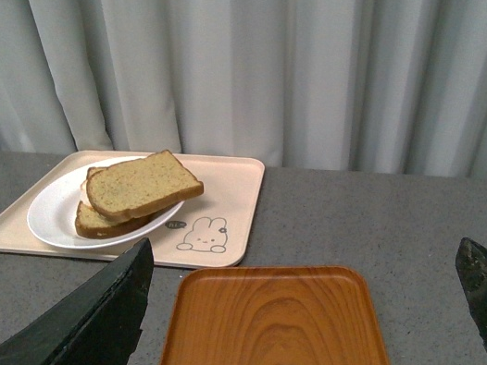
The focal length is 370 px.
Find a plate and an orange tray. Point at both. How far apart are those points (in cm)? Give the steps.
Plate: pixel (51, 212), depth ≈ 56.9 cm
Orange tray: pixel (302, 322), depth ≈ 40.6 cm
Offset in the image plane ≈ 38.7 cm
Depth offset = 56.9 - 40.6 = 16.3 cm
Straight-line distance = √(offset in the image plane² + depth offset²) = √(38.7² + 16.3²) = 42.0 cm
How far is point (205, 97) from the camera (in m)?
0.64
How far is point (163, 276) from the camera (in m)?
0.47
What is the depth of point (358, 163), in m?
0.71
